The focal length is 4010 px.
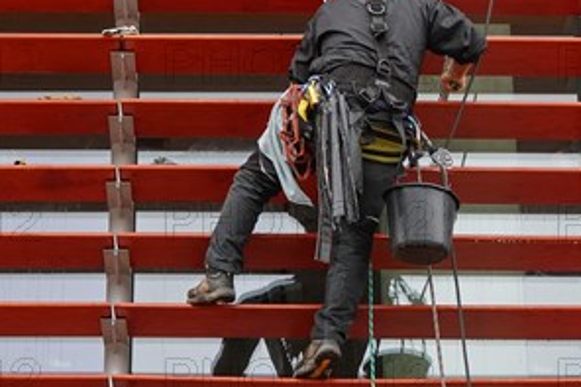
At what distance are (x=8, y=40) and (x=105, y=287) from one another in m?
1.35

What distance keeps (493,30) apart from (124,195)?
7.99ft

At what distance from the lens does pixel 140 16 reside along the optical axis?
51.3ft

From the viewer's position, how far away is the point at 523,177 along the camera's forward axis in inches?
562

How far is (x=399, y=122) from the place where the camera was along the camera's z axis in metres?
13.8

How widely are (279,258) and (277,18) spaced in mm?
2364

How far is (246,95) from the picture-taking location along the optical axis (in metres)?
16.2

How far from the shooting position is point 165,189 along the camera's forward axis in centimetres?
1434

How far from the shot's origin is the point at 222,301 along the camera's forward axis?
13.7 meters

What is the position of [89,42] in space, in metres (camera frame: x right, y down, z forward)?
(-0.73, -0.55, 14.59)

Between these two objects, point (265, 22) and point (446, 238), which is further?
point (265, 22)

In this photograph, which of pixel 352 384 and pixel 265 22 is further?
pixel 265 22

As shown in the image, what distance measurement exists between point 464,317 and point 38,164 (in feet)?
7.47

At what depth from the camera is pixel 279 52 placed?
14.8 m

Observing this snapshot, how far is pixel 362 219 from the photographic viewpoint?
536 inches

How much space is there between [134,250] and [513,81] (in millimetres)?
2739

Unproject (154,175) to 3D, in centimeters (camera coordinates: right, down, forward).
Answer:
(-48, -6, 1423)

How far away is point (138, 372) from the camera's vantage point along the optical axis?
15.2 meters

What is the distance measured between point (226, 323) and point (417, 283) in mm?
1137

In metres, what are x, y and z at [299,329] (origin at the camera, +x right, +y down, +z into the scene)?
(0.03, 0.47, 13.89)
